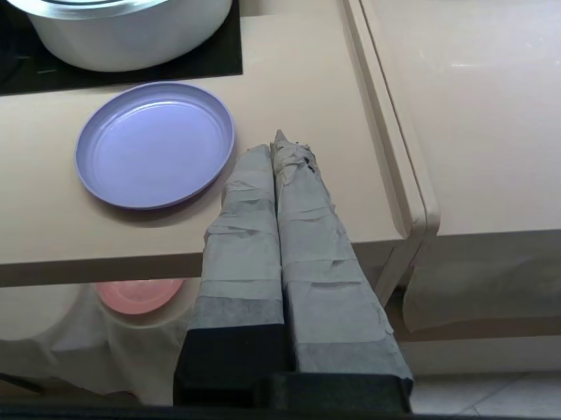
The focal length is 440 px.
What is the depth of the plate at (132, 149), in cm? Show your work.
True size ≈ 19.5 cm
Endpoints: (75, 159), (234, 132)
Size in the image = sqrt((234 - 75)^2 + (159 - 132)^2) = 161 px
Distance = focal length * true size / size in the image = 440 * 19.5 / 161 = 53.3 cm
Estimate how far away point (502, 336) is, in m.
0.85
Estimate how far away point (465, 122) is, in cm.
53.0
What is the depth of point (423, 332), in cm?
86.0
